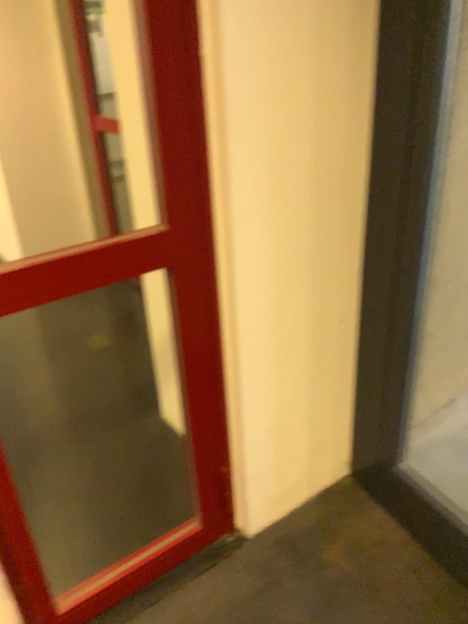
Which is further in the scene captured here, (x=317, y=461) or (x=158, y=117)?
(x=317, y=461)

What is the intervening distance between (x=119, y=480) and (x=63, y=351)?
113cm

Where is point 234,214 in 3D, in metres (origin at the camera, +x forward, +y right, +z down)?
(1.31, 0.00, -0.23)

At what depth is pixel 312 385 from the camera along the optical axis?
166 cm

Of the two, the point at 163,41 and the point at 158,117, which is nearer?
the point at 163,41

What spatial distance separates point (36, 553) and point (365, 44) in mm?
1785

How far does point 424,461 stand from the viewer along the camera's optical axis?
6.81ft

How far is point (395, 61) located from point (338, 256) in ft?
1.69

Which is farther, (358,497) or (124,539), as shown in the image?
(358,497)

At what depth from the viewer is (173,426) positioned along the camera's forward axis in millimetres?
2037

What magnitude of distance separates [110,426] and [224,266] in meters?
1.29

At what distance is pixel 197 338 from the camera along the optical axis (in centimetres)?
145

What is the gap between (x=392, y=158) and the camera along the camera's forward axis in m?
1.34

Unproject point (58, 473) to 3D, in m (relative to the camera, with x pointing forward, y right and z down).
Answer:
(2.10, -0.70, 0.67)

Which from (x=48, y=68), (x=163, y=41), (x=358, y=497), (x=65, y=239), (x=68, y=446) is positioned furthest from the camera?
(x=65, y=239)

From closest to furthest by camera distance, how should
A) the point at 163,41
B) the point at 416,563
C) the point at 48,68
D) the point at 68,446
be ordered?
the point at 163,41
the point at 416,563
the point at 68,446
the point at 48,68

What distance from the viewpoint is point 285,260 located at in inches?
55.8

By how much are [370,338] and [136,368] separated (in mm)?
1452

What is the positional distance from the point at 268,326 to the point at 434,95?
2.70 ft

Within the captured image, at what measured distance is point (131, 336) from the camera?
121 inches

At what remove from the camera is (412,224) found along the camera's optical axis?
149 centimetres

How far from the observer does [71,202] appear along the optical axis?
3760 mm

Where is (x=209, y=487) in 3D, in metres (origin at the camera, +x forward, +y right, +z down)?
(1.67, -0.07, 0.58)
